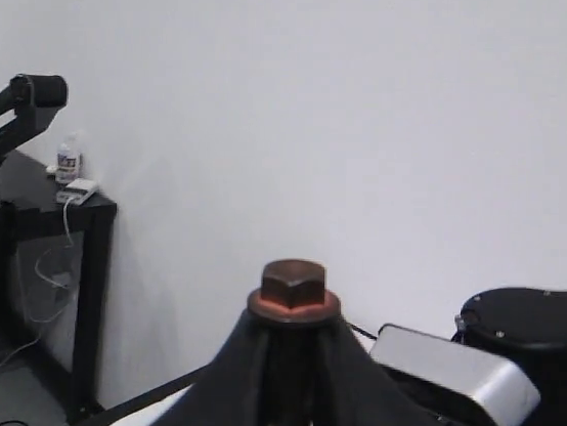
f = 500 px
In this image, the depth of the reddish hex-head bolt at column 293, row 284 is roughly 10.4 cm.
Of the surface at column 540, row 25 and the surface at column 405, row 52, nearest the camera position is the surface at column 540, row 25.
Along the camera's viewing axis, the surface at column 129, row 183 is 136.5 cm out.
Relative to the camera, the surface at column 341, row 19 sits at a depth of 81.9 cm.
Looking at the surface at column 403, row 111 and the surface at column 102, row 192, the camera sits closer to the surface at column 403, row 111.
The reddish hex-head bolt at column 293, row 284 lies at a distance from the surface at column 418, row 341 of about 13.7 cm.
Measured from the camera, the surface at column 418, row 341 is 22.1 cm away.
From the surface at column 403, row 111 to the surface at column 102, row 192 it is 100.1 cm.
